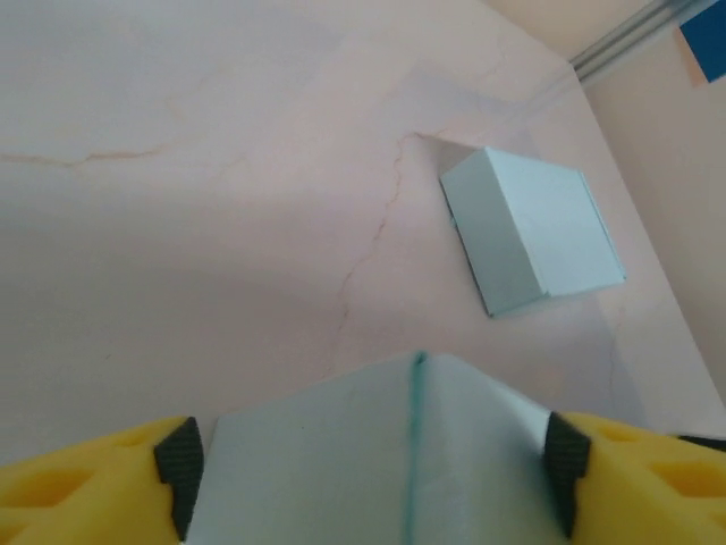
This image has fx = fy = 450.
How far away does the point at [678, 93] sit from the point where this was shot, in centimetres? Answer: Looks like 63.5 cm.
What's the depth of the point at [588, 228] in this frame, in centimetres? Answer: The depth is 34.5 cm.
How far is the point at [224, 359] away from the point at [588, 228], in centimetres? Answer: roughly 29.6 cm
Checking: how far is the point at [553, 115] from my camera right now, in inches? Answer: I'd say 20.8 in.
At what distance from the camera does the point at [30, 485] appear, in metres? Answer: Depth: 0.070 m.
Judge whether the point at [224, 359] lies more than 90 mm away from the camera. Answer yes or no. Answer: yes
